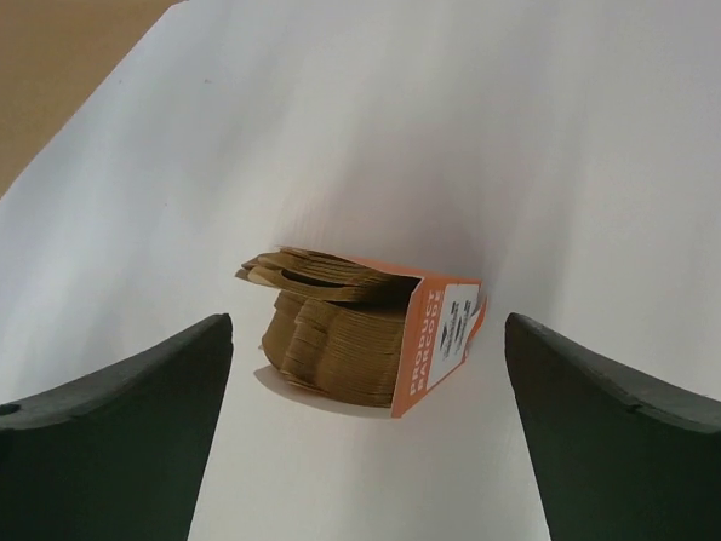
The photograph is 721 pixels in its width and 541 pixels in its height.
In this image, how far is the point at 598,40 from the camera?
0.310 m

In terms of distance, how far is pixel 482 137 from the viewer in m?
0.323

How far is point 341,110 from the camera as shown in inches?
14.47

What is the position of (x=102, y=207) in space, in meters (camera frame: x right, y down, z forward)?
(-0.230, -0.056, 0.432)

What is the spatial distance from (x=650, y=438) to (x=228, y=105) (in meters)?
0.405

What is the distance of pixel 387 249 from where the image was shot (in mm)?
329

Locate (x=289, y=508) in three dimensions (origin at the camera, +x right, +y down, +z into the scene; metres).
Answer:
(-0.046, 0.154, 0.313)

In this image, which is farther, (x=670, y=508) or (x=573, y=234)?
(x=573, y=234)

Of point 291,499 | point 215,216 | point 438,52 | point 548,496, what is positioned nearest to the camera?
point 548,496

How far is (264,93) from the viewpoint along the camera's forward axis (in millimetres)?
397

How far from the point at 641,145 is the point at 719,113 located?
0.044m

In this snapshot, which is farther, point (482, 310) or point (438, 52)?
point (438, 52)

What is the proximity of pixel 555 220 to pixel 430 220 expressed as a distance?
78 millimetres

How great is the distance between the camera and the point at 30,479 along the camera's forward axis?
6.5 cm

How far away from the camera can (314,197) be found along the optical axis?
358mm

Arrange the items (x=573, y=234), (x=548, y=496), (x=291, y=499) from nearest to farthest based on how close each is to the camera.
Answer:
(x=548, y=496) → (x=573, y=234) → (x=291, y=499)

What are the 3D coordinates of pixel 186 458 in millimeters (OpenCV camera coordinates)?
(-42, 45, 116)

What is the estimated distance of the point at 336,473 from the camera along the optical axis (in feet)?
1.009

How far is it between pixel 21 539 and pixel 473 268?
0.268 metres

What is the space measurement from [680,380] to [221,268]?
308 millimetres

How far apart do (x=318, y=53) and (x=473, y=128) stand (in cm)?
14.8

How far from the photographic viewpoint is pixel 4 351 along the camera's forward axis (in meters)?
0.435

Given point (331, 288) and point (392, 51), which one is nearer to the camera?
point (331, 288)
